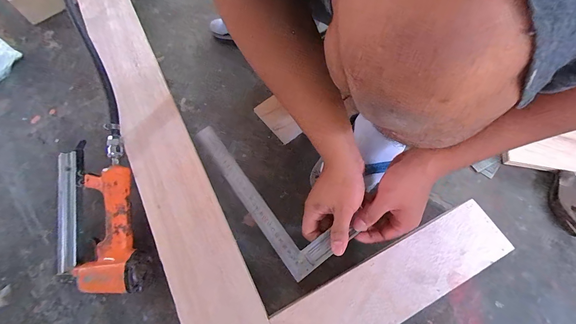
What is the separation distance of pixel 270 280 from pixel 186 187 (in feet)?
0.657

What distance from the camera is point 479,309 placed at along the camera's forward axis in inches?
16.02

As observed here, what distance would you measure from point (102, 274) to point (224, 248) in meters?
0.192

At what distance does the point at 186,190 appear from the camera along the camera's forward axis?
1.336 ft

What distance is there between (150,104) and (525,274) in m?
0.681

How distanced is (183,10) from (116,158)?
458 millimetres

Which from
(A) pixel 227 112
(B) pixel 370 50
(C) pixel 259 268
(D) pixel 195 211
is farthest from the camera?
(A) pixel 227 112

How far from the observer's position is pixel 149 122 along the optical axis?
1.496 ft

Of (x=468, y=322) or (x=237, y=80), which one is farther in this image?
(x=237, y=80)

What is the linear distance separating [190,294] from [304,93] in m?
0.308

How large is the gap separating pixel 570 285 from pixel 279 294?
0.453 metres

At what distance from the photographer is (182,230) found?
385 mm

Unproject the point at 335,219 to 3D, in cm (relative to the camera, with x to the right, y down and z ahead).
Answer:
(6.5, 8.0, 37.2)

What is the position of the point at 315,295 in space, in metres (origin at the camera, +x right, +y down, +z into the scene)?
(0.036, 0.175, 0.352)

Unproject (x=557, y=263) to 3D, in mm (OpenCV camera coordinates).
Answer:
(434, 163, 431)

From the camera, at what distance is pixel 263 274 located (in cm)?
43.5

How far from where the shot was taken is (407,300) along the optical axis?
1.134 ft

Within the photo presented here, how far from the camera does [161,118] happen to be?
1.520 feet

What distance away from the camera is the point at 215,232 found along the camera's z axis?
1.271 feet

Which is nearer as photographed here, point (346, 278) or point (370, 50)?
point (370, 50)

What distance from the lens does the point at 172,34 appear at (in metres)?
0.636

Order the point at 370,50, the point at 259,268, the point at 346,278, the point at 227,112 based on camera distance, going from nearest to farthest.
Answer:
the point at 370,50, the point at 346,278, the point at 259,268, the point at 227,112
